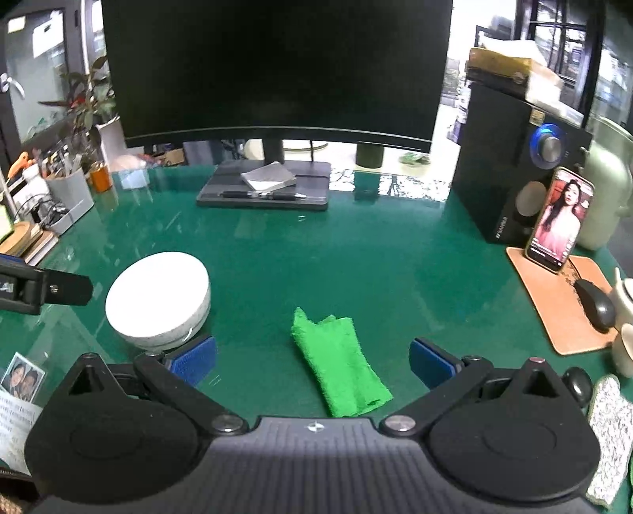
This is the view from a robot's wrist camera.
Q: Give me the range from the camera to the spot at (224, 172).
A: around 54.0 centimetres
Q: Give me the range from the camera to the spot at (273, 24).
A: around 29.9 centimetres
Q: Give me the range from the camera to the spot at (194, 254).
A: around 38.4 centimetres
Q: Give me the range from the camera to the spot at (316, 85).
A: around 36.4 centimetres
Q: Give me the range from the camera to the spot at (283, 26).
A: around 30.1 centimetres
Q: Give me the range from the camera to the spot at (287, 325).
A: around 30.2 centimetres
